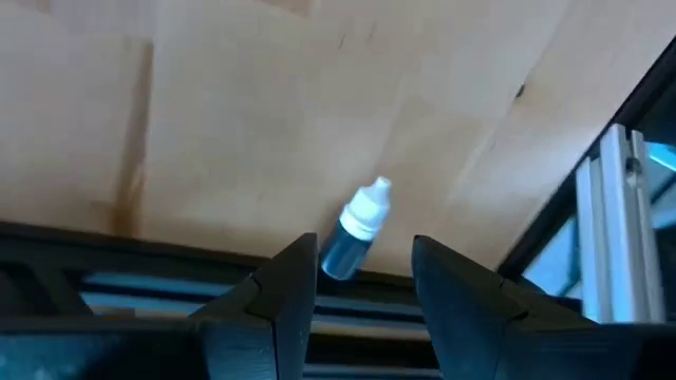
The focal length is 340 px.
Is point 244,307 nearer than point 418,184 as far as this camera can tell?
Yes

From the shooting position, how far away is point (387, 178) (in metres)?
0.150

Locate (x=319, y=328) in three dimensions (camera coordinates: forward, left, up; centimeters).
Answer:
(19.2, 1.2, -7.6)

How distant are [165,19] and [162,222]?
7.9 cm

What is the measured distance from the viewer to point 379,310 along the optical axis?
18.4cm

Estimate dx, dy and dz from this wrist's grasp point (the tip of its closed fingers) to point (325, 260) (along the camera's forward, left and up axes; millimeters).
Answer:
(50, 17, -12)

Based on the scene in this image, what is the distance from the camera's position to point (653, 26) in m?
0.131

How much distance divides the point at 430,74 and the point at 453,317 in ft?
0.286

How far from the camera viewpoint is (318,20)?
0.360 ft

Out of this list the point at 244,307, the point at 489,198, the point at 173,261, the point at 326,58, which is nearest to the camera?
the point at 244,307

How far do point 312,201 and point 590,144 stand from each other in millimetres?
133

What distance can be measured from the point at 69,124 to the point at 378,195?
0.116 meters

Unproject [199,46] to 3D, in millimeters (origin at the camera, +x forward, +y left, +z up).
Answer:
(108, 45, 47)

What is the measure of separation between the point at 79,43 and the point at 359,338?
7.49 inches

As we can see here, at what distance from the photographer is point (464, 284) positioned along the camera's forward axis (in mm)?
73

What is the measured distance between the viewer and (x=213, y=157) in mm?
130

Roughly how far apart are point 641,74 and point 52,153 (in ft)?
0.761

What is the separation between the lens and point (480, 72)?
0.129m

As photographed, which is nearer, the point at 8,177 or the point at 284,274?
the point at 284,274

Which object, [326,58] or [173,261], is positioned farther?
[173,261]

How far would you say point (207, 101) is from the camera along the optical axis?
0.118 meters

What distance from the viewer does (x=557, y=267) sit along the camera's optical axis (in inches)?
7.06

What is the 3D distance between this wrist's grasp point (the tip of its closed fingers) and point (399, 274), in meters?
0.086

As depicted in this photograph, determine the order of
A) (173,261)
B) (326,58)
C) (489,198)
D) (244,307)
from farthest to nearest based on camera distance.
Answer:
(489,198), (173,261), (326,58), (244,307)

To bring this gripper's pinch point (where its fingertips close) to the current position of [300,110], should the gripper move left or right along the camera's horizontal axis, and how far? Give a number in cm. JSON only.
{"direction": "left", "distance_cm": 2.5}

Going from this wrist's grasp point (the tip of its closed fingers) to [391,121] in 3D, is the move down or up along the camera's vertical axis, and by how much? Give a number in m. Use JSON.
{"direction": "up", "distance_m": 0.047}

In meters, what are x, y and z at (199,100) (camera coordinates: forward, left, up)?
(0.117, 0.049, 0.032)
